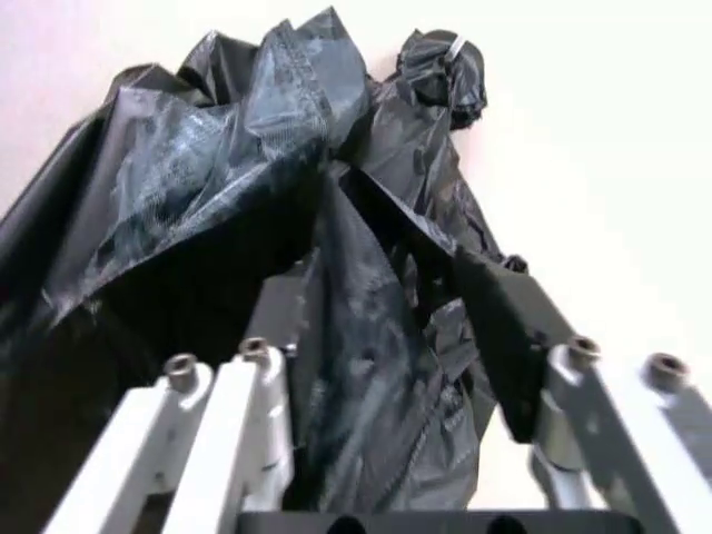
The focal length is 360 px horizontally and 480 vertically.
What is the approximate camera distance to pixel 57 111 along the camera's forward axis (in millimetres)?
382

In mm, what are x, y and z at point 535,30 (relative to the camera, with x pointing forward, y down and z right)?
(343, -171, 175)

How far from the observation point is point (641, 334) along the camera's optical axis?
322 millimetres

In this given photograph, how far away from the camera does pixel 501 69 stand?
0.34 meters

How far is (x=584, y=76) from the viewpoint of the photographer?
0.34 meters

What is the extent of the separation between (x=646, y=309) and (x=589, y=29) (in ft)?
0.66

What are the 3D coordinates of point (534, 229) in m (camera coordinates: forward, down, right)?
(0.335, -0.028, 0.169)

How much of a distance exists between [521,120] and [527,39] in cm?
6.0

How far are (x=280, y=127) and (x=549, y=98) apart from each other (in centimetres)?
30.1

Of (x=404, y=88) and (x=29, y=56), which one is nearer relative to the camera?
(x=404, y=88)

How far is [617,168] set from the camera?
1.084ft

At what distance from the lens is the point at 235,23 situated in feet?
1.21

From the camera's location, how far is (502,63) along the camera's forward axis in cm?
34.4

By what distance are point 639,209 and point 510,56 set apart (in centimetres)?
15.9

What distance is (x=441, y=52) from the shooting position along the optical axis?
30.7 centimetres

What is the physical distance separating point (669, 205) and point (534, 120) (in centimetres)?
13.2

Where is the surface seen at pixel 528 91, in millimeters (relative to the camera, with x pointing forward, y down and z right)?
(341, -126, 167)

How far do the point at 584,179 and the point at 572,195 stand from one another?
0.051 ft

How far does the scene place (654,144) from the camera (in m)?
0.33
